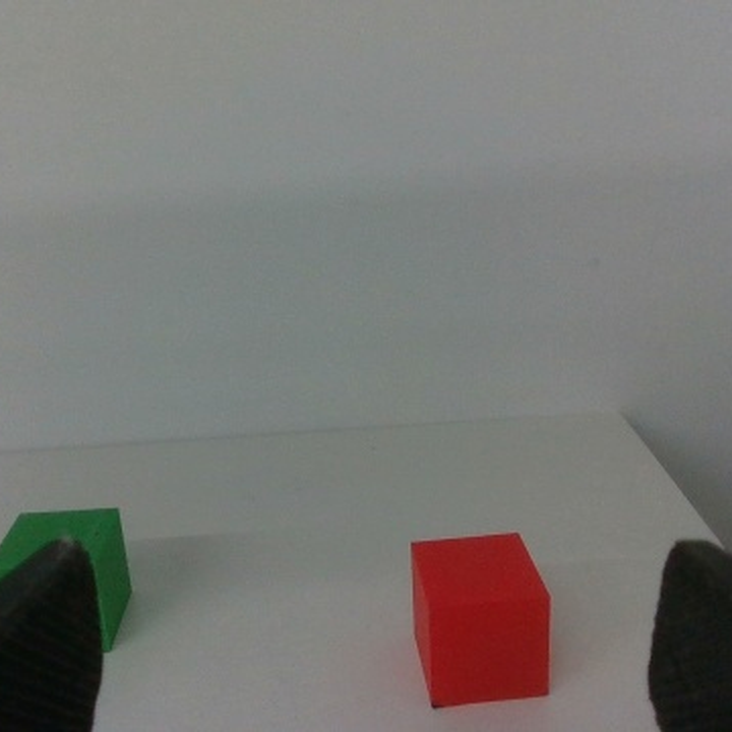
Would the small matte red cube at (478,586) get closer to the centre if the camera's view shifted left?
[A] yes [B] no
B
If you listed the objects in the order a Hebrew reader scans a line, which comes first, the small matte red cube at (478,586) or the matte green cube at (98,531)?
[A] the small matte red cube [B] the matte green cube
A
